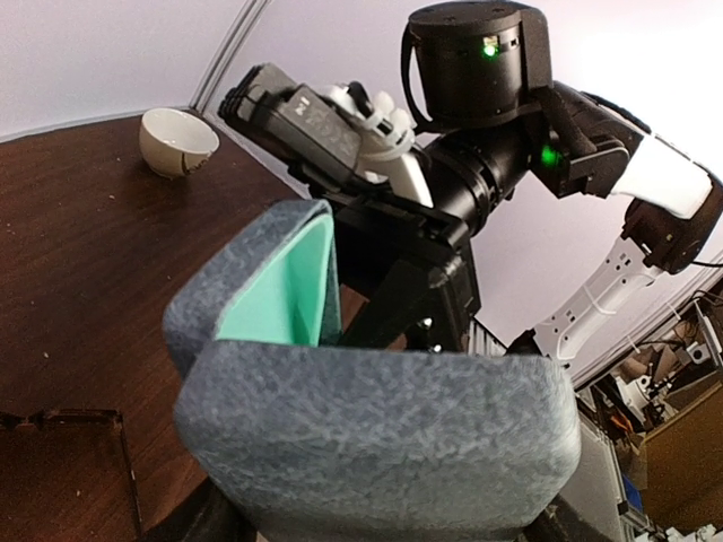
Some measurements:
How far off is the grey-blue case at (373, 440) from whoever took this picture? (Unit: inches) 1.8
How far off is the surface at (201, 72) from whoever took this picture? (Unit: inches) 24.8
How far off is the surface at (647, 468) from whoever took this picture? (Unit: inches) 80.5
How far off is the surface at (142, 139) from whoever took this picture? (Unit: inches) 16.1
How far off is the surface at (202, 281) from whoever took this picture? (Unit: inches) 3.0
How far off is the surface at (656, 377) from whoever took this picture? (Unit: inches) 41.0
